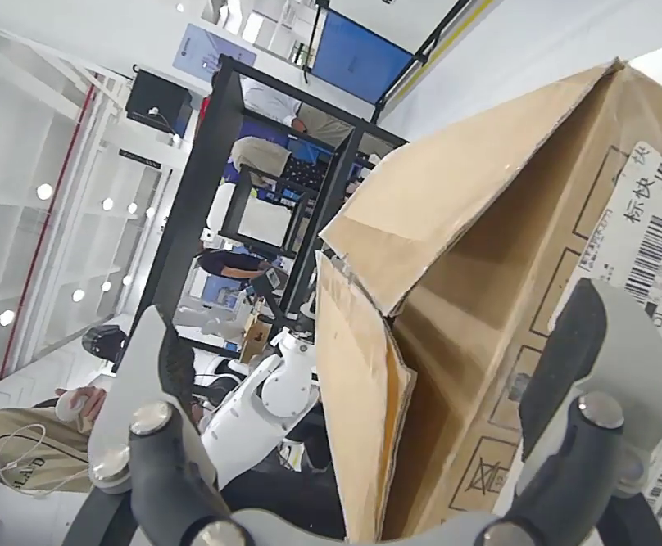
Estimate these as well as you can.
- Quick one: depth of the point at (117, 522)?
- Maybe 8.0 centimetres.
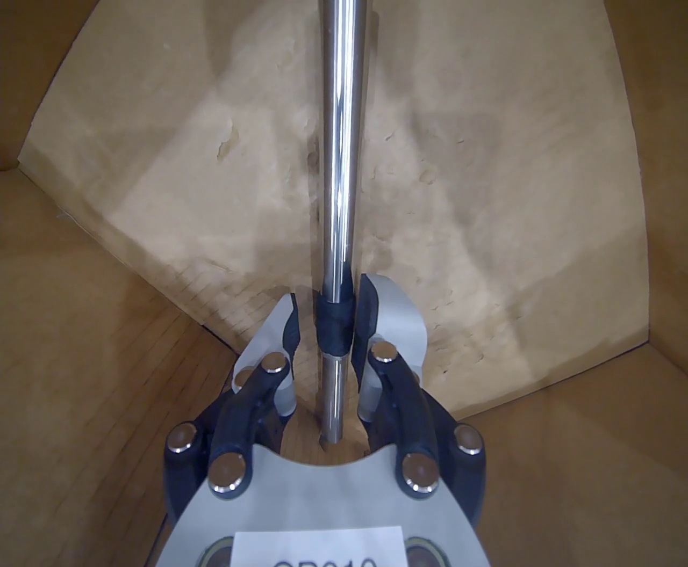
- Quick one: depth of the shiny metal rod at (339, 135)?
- Maybe 8.3 centimetres.
